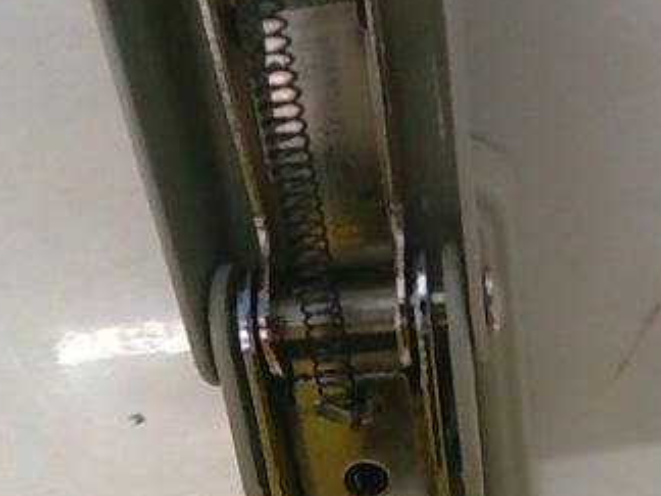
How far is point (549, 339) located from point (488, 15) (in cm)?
3.8

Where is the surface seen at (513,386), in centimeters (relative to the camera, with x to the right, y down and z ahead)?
(2.2, 1.7, 9.6)

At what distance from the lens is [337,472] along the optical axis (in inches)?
2.82

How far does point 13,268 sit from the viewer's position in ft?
0.32

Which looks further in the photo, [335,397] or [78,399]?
[78,399]

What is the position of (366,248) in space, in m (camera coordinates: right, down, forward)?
(0.003, 0.000, 0.065)

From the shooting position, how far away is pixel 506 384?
0.312ft

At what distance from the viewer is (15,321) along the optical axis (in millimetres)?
103

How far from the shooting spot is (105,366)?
104 mm

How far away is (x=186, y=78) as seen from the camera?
6.4 centimetres

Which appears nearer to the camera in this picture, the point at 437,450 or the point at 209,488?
the point at 437,450

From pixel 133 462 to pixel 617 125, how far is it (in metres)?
0.08

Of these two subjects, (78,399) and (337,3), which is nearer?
(337,3)

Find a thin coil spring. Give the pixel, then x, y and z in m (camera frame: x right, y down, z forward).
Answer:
(292,98), at (-0.003, -0.011, 0.062)

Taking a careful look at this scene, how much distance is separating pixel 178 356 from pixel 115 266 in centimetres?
1.4

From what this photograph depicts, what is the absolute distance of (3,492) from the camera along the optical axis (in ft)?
0.39

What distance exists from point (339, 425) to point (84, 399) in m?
0.05

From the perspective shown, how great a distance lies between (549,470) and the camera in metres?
0.10
